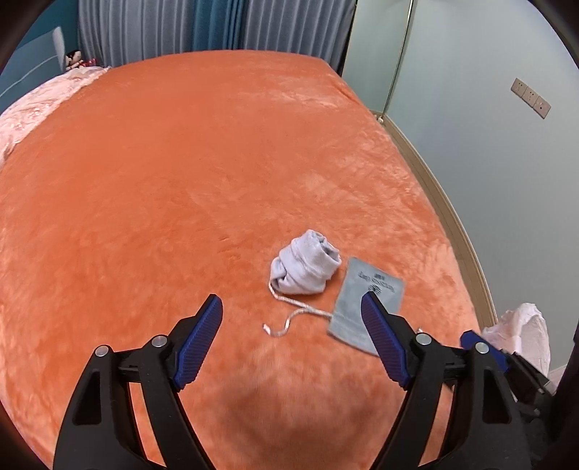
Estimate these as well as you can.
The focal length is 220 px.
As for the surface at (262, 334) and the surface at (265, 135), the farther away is the surface at (265, 135).
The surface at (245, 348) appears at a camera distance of 18.3 centimetres.
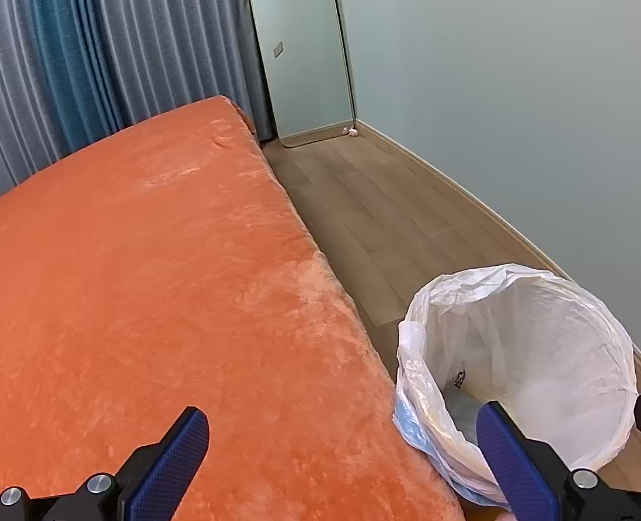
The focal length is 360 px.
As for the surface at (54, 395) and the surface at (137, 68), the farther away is the surface at (137, 68).
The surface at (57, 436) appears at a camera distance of 30.6 centimetres.
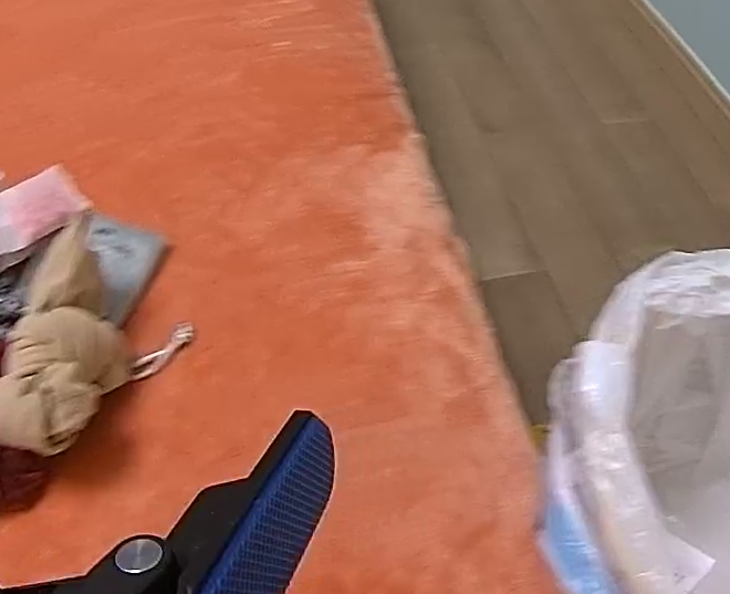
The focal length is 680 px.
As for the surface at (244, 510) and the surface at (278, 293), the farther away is the surface at (278, 293).
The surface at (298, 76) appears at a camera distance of 45.9 centimetres.
